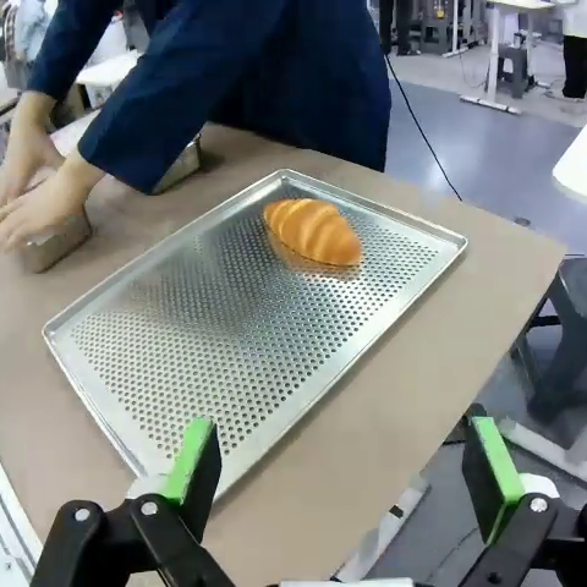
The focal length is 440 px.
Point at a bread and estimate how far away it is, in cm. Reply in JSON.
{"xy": [311, 226], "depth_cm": 47.1}
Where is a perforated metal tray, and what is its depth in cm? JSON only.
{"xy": [224, 327], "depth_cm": 43.1}
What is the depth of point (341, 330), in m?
0.417
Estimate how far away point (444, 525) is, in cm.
103.1
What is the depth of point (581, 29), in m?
2.489
